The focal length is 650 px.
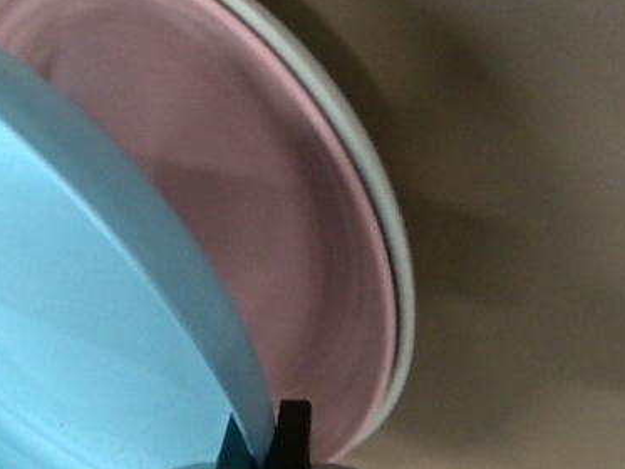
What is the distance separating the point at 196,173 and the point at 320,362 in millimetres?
69

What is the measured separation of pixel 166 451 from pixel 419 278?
90 millimetres

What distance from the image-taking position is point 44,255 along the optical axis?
0.164 m

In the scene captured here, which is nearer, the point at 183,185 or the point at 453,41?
the point at 453,41

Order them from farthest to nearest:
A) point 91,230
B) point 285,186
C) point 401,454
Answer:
point 401,454
point 285,186
point 91,230

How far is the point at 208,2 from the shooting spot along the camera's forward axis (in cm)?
15.6

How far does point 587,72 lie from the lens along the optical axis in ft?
0.476

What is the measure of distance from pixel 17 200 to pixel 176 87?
55 mm

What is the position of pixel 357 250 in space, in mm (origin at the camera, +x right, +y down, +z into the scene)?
(12, 4, 169)

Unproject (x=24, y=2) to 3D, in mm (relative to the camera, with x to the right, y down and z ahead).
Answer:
(-85, -68, 186)

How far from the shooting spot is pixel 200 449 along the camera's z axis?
0.180m

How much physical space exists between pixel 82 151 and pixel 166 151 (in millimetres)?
87

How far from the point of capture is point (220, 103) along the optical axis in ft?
0.588

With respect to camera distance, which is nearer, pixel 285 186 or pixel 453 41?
pixel 453 41

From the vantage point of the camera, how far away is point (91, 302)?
167 millimetres

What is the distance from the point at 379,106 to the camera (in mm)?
177

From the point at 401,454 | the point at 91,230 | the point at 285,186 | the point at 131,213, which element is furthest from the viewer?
the point at 401,454

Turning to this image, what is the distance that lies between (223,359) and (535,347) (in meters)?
0.108

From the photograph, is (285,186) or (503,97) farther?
(285,186)

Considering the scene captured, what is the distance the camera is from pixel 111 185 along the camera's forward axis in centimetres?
11.2

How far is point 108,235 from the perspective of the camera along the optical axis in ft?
0.351

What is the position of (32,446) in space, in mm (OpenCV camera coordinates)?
(-91, 69, 215)
